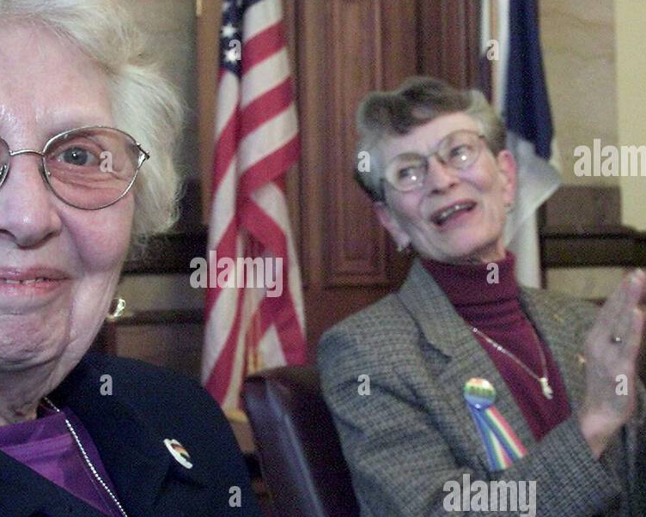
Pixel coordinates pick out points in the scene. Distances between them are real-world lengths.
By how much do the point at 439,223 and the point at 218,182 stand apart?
5.71 feet

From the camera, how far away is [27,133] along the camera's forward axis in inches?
47.8

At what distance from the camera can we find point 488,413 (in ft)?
7.21

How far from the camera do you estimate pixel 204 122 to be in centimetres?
461

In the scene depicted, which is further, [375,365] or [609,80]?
[609,80]

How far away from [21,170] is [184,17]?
10.8ft

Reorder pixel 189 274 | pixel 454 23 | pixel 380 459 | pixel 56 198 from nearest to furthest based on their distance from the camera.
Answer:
pixel 56 198 < pixel 380 459 < pixel 189 274 < pixel 454 23

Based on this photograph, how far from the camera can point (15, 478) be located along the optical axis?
119cm

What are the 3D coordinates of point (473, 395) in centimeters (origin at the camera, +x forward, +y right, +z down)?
(220, 26, 24)

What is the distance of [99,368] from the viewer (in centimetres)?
149

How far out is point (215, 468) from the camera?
1.49 meters

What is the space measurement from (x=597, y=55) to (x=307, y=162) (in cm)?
134

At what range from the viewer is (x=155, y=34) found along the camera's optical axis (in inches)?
171

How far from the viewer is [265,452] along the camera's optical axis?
7.14 ft

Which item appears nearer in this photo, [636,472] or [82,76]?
[82,76]

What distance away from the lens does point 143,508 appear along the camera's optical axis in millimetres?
1324

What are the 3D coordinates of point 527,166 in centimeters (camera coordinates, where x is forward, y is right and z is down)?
(462, 74, -34)

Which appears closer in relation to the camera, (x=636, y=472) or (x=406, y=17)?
(x=636, y=472)

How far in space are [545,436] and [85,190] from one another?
1118 millimetres

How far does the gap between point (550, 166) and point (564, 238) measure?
74 cm

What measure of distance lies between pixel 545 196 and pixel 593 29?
1173mm

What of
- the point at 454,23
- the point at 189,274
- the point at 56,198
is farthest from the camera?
the point at 454,23

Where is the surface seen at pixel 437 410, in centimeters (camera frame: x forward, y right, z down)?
(212, 19, 26)
